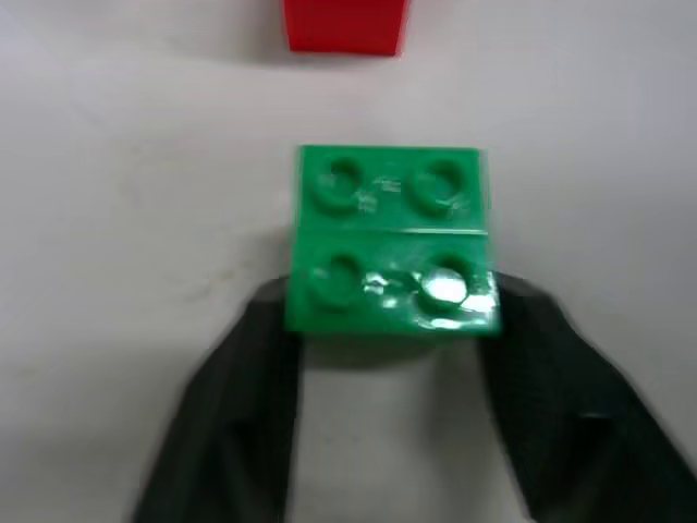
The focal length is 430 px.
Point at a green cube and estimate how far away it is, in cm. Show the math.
Pixel: (391, 241)
Edges: (294, 240), (487, 240)
Apparent size = 487 - 294 = 193 px
Actual size ~ 3.5 cm
Distance = focal length * actual size / apparent size = 430 * 3.5 / 193 = 7.8 cm
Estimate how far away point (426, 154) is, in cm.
8.1
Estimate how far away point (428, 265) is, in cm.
7.5
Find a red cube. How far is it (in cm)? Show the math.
Pixel: (345, 24)
Edges: (285, 28), (405, 28)
Apparent size = 405 - 285 = 120 px
Actual size ~ 2.9 cm
Distance = focal length * actual size / apparent size = 430 * 2.9 / 120 = 10.4 cm
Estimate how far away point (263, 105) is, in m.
0.110
